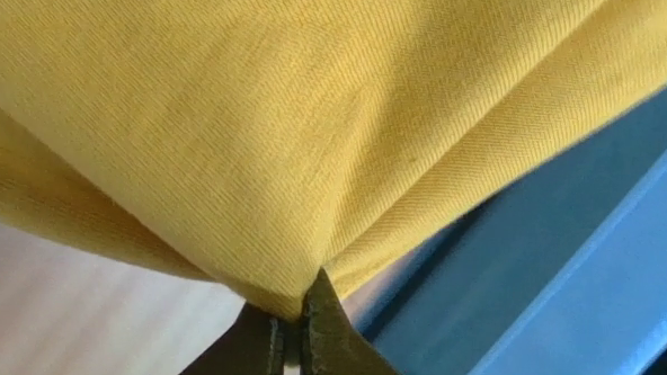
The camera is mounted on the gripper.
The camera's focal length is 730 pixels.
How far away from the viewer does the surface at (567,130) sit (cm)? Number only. 15
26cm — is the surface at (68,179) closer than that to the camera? Yes
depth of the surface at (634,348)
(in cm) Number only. 67
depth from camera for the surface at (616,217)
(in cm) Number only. 40
